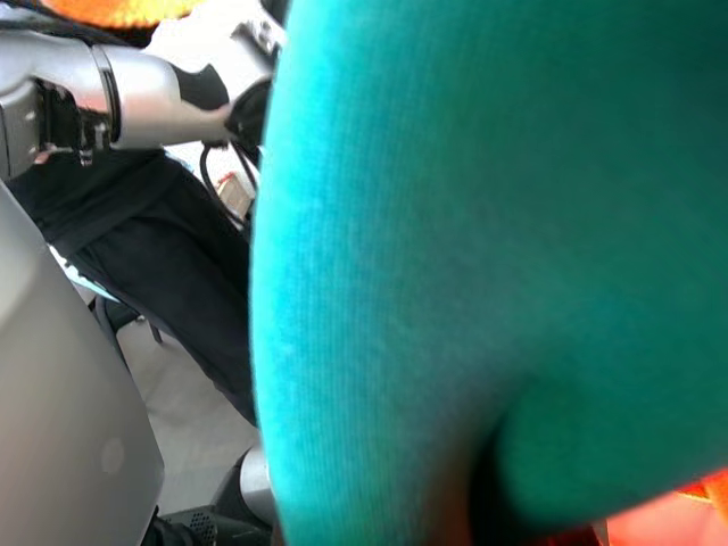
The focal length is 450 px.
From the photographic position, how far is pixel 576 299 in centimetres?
5.5

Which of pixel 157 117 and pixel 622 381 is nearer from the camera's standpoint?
pixel 622 381

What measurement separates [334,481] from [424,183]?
0.128 feet

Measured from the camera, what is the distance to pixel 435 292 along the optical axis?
0.175 feet

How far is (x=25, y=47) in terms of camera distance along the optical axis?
0.825ft

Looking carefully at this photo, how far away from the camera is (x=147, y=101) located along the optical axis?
0.303m

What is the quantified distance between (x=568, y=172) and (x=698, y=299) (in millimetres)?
22

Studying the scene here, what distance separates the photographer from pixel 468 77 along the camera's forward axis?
48 millimetres

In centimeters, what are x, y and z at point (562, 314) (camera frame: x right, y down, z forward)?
(2.5, 0.5, 5.5)

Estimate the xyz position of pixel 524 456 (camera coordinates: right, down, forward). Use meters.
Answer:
(0.023, 0.026, 0.062)

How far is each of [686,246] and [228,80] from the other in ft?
1.118

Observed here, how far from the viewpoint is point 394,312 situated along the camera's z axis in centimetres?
5.4

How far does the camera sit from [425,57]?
4.7 cm

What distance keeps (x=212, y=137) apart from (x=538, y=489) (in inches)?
13.42

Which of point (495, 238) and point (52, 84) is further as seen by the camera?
point (52, 84)

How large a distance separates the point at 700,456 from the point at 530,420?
23 millimetres

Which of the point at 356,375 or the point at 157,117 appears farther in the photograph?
the point at 157,117

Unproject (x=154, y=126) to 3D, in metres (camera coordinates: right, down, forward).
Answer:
(-0.142, -0.102, 0.312)

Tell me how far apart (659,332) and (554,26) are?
38mm

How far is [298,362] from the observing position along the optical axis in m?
0.055

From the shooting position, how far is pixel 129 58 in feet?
0.980
